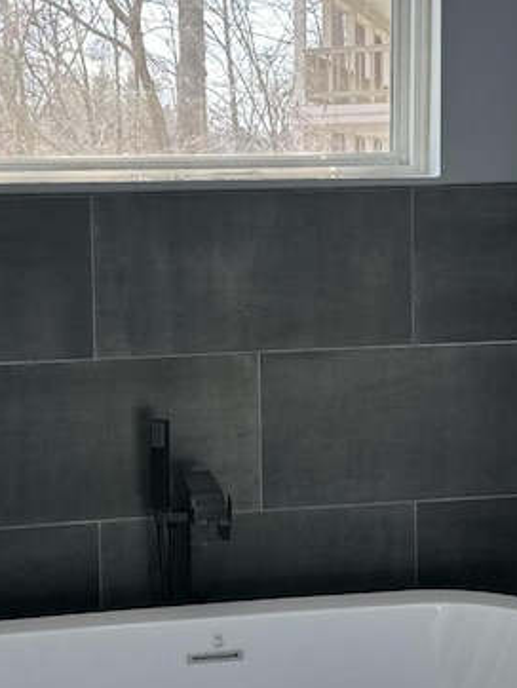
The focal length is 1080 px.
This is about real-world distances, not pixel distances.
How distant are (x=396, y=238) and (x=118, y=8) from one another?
0.82 m

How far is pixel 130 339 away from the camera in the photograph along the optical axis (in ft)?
7.86

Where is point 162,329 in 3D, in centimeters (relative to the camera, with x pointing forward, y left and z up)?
(241, 22, 3)

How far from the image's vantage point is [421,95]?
2552 millimetres

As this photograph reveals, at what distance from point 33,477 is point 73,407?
0.59 feet

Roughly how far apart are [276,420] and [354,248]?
0.43m

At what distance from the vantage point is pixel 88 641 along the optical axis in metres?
2.26

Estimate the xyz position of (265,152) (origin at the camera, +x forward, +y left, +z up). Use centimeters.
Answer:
(251, -1, 45)

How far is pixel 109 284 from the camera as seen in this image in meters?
2.36

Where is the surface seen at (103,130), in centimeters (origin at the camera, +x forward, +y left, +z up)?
(242, 35, 49)

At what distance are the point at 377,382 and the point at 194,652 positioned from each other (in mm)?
729

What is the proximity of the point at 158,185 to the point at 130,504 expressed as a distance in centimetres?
72

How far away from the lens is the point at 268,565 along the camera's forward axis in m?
2.54

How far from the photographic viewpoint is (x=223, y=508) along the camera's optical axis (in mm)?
2169

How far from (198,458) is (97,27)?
3.30ft

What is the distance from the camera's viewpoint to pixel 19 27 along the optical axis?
2340 mm

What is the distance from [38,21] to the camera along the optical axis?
2348 millimetres

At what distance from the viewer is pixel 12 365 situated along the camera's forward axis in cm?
235
